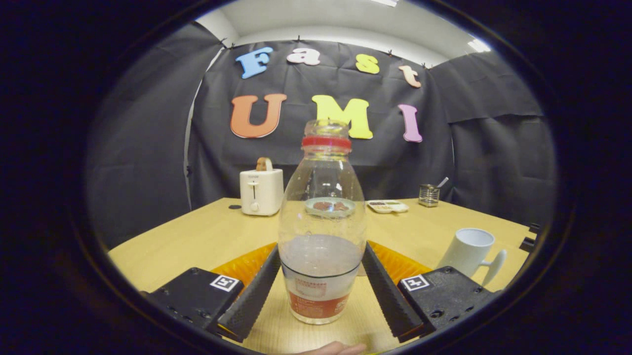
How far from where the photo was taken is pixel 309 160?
0.355 feet

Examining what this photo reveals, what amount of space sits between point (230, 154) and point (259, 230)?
565 millimetres

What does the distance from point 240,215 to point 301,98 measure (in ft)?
2.385

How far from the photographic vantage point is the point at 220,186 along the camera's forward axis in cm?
73.3

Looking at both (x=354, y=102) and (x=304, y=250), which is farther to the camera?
(x=354, y=102)

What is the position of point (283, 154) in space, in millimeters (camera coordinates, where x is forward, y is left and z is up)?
(755, 182, 165)

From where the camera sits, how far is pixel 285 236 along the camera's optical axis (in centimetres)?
10.6

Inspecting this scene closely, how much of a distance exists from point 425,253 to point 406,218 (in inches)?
9.04

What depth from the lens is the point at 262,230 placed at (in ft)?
1.193

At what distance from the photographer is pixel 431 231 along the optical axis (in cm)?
33.6

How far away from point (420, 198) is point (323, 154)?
72.7 centimetres

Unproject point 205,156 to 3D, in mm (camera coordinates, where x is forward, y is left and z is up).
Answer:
(699, 624, 172)

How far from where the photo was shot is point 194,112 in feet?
2.087

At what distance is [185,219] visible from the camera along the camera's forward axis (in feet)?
1.270

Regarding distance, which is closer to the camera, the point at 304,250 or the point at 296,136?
the point at 304,250

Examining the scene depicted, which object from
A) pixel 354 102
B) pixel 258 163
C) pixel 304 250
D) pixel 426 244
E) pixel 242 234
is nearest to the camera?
pixel 304 250

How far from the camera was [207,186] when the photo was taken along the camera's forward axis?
0.715m
